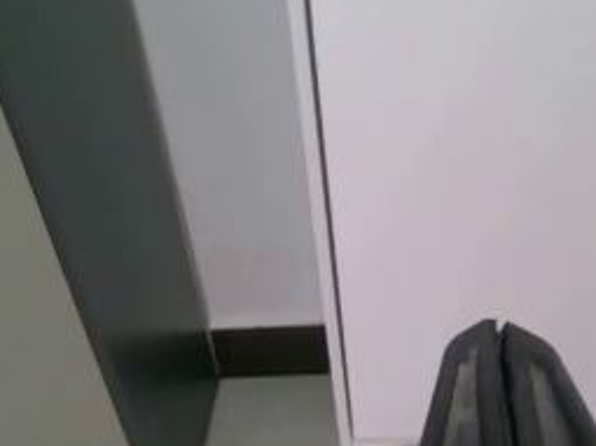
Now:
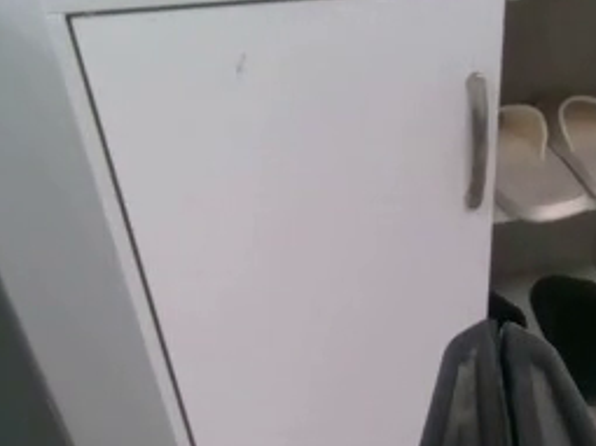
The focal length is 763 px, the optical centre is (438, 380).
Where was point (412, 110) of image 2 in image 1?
out of view
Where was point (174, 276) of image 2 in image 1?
out of view
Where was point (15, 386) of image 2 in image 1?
[134, 122]
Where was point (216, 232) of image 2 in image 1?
out of view
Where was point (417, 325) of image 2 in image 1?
out of view
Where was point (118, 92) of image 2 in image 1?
out of view
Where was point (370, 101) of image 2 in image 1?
out of view
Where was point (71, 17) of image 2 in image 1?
out of view
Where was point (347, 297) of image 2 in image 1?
out of view
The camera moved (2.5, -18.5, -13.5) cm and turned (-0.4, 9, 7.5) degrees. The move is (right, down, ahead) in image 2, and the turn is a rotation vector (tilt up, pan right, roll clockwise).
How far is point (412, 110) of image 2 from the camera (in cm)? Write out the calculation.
Same point in image 1: out of view, so can't triangulate
Depth by eye ≈ 46.3 cm
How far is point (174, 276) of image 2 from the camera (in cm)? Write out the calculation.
Same point in image 1: out of view, so can't triangulate
Depth by eye ≈ 48.9 cm
